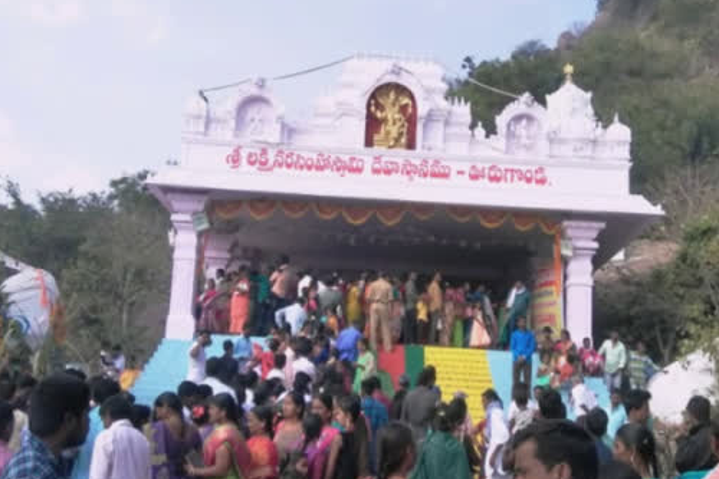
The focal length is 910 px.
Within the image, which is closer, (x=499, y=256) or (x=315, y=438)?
(x=315, y=438)

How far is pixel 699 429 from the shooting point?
4554mm

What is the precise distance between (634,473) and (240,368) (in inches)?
308

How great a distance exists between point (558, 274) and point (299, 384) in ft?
30.9

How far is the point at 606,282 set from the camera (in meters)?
20.3

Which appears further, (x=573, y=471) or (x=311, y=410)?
(x=311, y=410)

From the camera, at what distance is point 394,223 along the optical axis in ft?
54.4

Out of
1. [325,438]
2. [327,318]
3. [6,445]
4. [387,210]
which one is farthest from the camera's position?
[387,210]

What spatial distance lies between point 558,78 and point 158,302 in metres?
19.6

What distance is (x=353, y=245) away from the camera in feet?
68.7

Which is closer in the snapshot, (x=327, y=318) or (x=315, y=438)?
(x=315, y=438)

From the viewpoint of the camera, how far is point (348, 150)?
16.1 metres

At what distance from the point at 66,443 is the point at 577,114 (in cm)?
1514

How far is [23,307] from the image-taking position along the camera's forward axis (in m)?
11.3

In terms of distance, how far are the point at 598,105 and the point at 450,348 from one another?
29.3 metres

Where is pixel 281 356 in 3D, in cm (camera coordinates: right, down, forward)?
(-82, 123, 964)

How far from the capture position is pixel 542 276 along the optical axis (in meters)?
17.2

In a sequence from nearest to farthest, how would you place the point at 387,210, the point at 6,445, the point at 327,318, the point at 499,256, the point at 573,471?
1. the point at 573,471
2. the point at 6,445
3. the point at 327,318
4. the point at 387,210
5. the point at 499,256

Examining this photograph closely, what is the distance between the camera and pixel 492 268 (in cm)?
2170

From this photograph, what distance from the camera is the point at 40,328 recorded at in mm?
11208

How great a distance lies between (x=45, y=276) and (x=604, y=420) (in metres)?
8.72

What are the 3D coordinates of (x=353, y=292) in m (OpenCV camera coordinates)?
(-0.10, 0.83, 14.24)

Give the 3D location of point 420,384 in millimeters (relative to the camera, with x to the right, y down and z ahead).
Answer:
(469, 1112, 6921)
